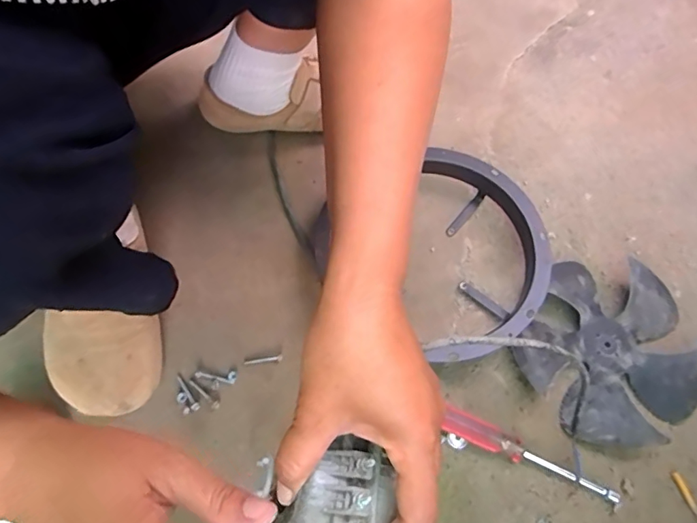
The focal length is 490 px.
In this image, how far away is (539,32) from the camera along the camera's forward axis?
686mm

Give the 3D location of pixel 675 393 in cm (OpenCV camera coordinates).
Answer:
(32.1, 12.9, 46.7)

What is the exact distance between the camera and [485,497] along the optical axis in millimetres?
450

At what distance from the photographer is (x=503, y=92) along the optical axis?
636mm

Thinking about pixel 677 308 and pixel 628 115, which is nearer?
pixel 677 308

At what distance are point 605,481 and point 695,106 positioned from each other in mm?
499

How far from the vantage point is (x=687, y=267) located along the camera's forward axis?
53.1cm

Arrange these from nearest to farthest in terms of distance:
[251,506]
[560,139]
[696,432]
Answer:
1. [251,506]
2. [696,432]
3. [560,139]

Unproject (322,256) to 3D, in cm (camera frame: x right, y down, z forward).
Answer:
(-2.6, -0.5, 50.0)

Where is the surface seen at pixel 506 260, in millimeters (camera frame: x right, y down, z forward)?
(179, -1, 548)

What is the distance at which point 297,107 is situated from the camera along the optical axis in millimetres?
547

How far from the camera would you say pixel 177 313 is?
0.51m

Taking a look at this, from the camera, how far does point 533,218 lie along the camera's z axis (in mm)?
516

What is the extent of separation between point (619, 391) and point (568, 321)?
3.18 inches

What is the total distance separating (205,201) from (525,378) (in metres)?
0.40

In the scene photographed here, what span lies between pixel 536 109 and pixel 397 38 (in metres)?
0.43

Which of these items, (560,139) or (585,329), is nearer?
(585,329)

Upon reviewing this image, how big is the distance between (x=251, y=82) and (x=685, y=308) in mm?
522

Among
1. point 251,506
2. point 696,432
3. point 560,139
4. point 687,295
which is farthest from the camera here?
point 560,139

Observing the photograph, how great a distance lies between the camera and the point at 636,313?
499mm

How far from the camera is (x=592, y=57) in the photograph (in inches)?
25.92

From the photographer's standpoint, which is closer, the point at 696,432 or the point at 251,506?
the point at 251,506

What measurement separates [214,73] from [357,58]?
1.075 feet
